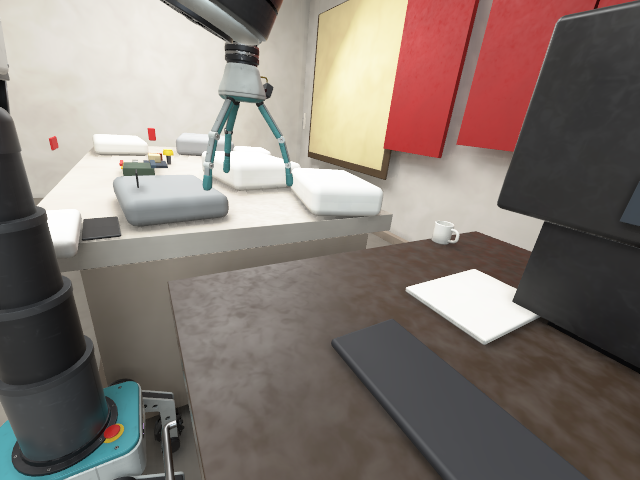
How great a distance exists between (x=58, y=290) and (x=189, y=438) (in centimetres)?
84.4

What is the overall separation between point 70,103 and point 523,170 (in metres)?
4.524

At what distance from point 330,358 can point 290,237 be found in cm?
64.0

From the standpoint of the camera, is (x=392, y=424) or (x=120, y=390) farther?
(x=120, y=390)

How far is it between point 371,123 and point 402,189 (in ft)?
2.683

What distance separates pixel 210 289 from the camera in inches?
26.85

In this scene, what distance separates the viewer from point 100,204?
1.077 metres

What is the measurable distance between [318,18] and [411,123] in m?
2.384

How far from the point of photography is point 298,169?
1476 millimetres

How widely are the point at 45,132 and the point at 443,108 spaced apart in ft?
14.048

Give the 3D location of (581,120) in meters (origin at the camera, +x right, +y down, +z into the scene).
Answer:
(0.509, -0.233, 0.567)

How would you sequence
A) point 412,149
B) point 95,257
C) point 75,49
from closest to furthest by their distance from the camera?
point 95,257
point 412,149
point 75,49

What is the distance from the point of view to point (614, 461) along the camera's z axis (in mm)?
392

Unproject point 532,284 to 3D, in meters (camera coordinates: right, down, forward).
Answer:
(0.502, 0.105, 0.686)

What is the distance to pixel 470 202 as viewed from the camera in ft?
8.124

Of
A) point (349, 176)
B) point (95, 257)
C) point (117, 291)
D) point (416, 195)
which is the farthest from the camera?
point (416, 195)

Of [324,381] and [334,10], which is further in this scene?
[334,10]

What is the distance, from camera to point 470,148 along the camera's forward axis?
2424 millimetres

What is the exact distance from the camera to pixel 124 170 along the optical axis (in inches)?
59.44

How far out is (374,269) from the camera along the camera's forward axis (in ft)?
2.823

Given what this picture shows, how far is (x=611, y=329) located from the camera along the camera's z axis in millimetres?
574

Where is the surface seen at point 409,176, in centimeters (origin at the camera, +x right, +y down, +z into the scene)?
(92.7, -65.8, 301.2)
